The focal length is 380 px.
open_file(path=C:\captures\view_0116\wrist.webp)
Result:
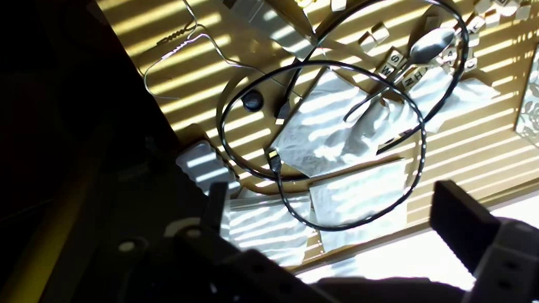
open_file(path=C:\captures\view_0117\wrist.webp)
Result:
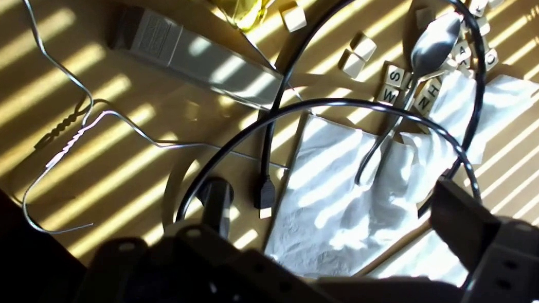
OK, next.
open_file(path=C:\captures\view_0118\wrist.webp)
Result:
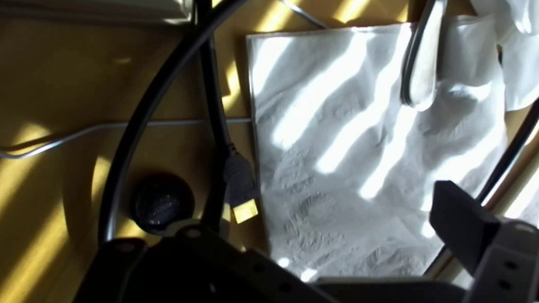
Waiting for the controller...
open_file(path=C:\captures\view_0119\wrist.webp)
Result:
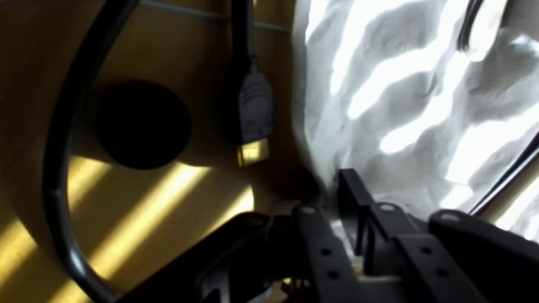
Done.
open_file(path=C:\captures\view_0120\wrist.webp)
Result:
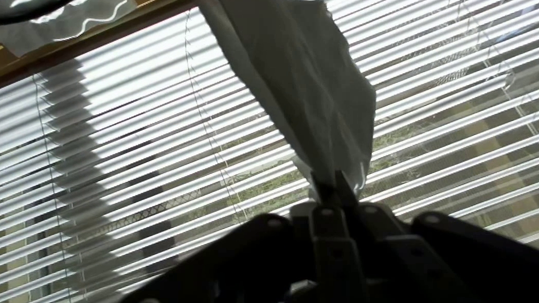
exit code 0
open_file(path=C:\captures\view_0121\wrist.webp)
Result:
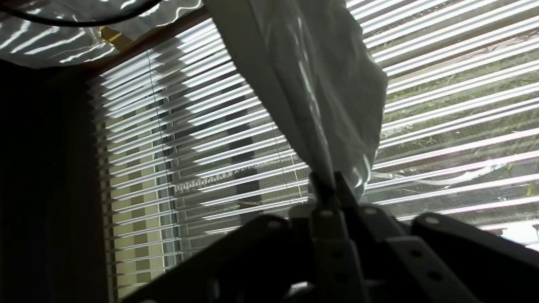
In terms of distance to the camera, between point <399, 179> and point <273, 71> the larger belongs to point <399, 179>.
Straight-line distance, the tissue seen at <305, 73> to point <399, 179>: 13.3 inches.
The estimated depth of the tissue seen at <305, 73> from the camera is 6.0 inches.
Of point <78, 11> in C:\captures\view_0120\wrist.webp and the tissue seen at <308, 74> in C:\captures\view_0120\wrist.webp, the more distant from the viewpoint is point <78, 11> in C:\captures\view_0120\wrist.webp.
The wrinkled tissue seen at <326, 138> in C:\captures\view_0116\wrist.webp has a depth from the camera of 23.5 inches.
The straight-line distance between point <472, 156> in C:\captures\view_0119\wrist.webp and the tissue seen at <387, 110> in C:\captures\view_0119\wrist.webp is 2.4 inches.
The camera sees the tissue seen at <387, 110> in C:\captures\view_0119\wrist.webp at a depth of 6.7 inches.
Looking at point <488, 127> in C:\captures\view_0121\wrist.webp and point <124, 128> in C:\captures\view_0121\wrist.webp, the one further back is point <124, 128> in C:\captures\view_0121\wrist.webp.
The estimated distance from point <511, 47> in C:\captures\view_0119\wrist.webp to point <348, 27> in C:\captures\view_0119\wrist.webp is 3.7 inches.
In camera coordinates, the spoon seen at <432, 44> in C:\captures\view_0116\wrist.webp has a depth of 20.6 inches.
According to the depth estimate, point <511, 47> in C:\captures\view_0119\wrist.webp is 7.3 inches from the camera.
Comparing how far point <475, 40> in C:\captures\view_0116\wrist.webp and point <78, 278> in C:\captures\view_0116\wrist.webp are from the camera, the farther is point <78, 278> in C:\captures\view_0116\wrist.webp.
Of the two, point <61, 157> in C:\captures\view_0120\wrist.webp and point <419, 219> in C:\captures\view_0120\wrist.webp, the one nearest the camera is point <419, 219> in C:\captures\view_0120\wrist.webp.
